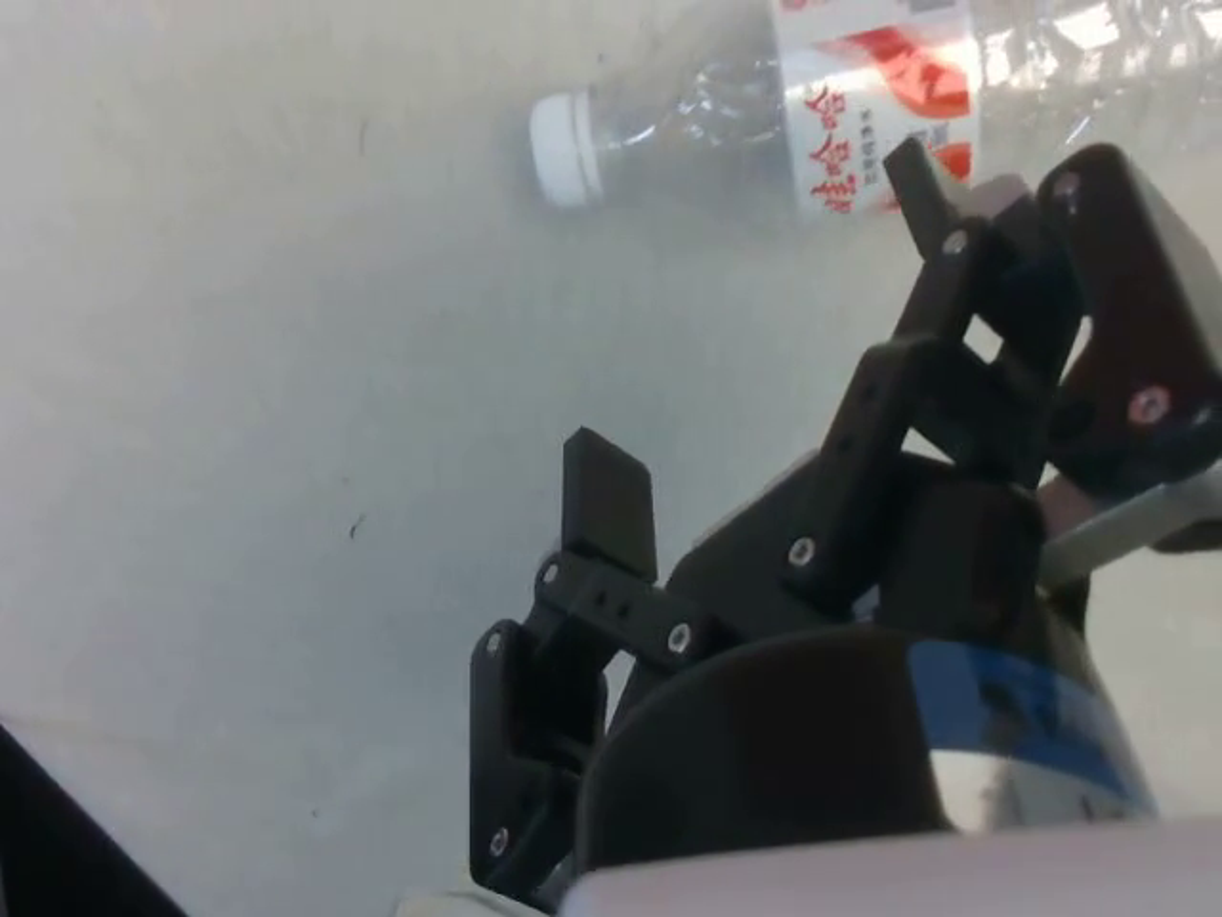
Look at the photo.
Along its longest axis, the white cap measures 3.2 centimeters.
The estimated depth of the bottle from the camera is 30.6 centimeters.
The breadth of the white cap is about 1.8 centimeters.
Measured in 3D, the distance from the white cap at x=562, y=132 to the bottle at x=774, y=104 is 6.1 centimeters.
